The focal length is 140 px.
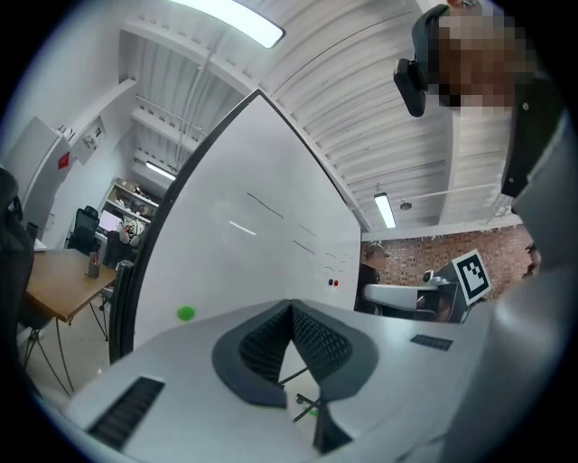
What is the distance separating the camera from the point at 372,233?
370.9cm

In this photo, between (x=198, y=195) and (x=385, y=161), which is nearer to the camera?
(x=198, y=195)

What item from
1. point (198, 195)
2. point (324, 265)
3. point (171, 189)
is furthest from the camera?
point (324, 265)

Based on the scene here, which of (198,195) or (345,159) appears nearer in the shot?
(198,195)

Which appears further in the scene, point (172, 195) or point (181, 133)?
point (181, 133)

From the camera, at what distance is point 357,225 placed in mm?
1131

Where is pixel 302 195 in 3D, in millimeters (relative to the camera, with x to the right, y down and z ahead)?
(47, -133, 507)

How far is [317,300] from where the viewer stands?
54.4 cm

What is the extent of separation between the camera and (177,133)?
5.840ft

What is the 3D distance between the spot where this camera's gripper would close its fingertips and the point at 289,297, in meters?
0.35

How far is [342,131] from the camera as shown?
1578 mm

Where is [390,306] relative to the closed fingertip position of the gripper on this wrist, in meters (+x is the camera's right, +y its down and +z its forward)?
(0.130, 0.050, 0.037)

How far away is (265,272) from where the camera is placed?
0.35 meters

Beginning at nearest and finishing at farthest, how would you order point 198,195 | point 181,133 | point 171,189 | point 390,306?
point 390,306 → point 171,189 → point 198,195 → point 181,133

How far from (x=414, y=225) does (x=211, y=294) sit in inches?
172.34

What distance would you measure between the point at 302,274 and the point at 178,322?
1.262ft

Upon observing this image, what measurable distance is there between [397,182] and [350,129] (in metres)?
1.40

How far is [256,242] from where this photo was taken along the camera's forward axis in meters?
0.34

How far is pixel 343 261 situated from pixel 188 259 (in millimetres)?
802

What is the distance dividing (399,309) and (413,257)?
12.912ft

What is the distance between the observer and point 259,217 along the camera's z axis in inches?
13.88

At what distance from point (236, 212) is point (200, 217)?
0.273 feet

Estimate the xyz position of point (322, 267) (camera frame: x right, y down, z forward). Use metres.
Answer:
(0.150, 0.166, 0.597)

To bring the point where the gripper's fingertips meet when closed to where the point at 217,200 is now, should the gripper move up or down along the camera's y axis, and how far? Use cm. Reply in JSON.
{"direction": "up", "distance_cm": 11.8}

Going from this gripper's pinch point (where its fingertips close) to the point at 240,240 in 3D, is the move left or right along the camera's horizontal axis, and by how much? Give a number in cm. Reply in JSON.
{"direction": "left", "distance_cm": 12.2}

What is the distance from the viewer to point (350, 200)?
273.6 centimetres

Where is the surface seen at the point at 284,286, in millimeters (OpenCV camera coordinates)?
(-15, 173, 404)
